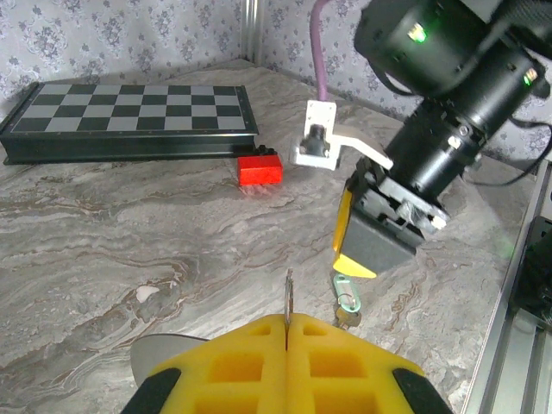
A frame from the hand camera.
**Question:** How long is the small red block, in meters? A rough figure will do. Tell me briefly.
**Answer:** Around 0.06 meters, longest side.

**Question:** How wide is the small red block from the gripper's point of view, in meters? A rough figure will do. Tell me briefly.
**Answer:** Best guess: 0.04 meters.

**Question:** which one is more distant the marble or the black-and-white chessboard
Tell me briefly.
**Answer:** The black-and-white chessboard is the farther one.

**Question:** Determine the distance from the black-and-white chessboard near column 62, row 122 to the marble near column 92, row 233. Measure in meters. A rough figure will do. Tell me briefly.
**Answer:** Estimated: 0.20 meters.

